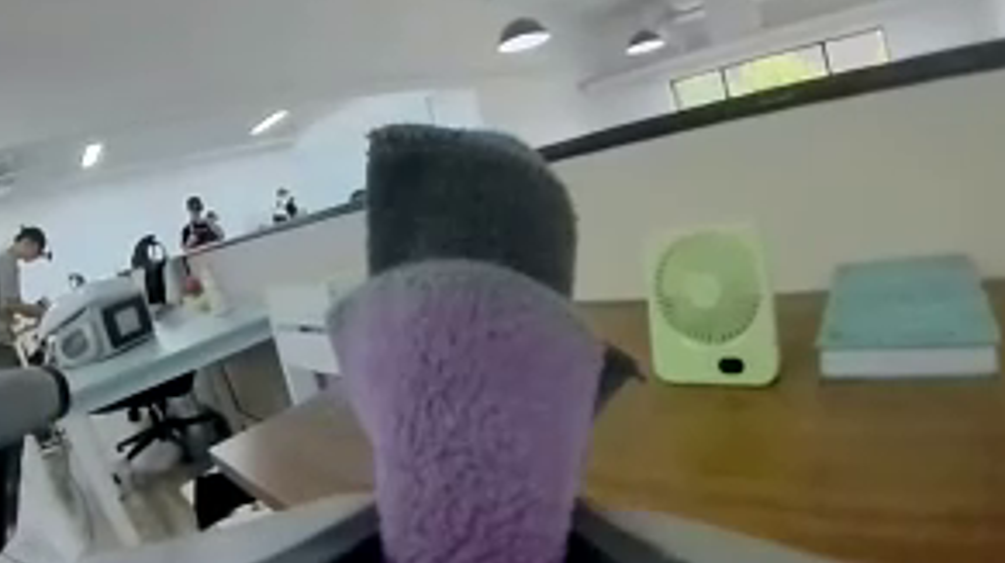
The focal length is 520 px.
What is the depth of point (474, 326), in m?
0.094
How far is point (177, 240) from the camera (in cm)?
497.0
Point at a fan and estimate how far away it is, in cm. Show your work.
Location: (709, 298)
Edges: (652, 313), (773, 302)
Size in pixels = sqrt((773 - 652)**2 + (313 - 302)**2) = 121 px
Physical size ~ 12.6 cm
Distance = focal length * physical size / size in pixels = 520 * 12.6 / 121 = 54.1 cm
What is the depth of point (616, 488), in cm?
39.9
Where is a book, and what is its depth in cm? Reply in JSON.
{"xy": [903, 319], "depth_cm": 42.9}
